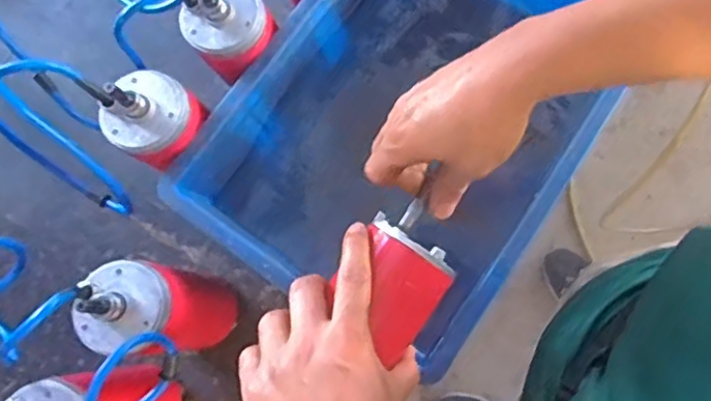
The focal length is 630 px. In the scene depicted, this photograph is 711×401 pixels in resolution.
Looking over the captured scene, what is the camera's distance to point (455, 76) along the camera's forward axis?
40.1 cm

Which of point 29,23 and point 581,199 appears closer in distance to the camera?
point 29,23

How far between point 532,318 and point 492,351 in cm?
11.5

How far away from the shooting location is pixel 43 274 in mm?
738

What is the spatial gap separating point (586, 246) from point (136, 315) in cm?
106.0

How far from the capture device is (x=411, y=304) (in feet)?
1.476

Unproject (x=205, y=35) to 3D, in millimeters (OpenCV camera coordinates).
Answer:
(-129, -145, 568)

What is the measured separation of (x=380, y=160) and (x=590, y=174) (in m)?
1.048

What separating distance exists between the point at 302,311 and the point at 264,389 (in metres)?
0.055

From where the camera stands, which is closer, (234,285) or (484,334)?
(234,285)

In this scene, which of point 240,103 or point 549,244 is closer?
point 240,103

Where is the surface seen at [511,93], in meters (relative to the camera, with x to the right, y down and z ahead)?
(0.097, -0.065, 0.374)

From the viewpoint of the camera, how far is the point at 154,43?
0.753 m

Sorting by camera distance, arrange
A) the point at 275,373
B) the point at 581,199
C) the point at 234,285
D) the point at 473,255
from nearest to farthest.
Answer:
the point at 275,373 → the point at 473,255 → the point at 234,285 → the point at 581,199

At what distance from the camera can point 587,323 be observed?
1.567 feet

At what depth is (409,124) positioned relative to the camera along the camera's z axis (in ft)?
1.351

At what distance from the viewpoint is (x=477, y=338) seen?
1.352 m

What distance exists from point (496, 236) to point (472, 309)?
0.442 feet

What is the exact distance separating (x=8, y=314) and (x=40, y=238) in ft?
0.277

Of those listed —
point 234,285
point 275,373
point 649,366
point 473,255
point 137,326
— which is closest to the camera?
point 649,366

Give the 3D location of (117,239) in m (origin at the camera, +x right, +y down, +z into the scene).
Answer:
(-0.257, 0.042, 0.738)

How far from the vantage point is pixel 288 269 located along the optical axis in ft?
1.803

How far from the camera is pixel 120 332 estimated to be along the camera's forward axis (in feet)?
1.741
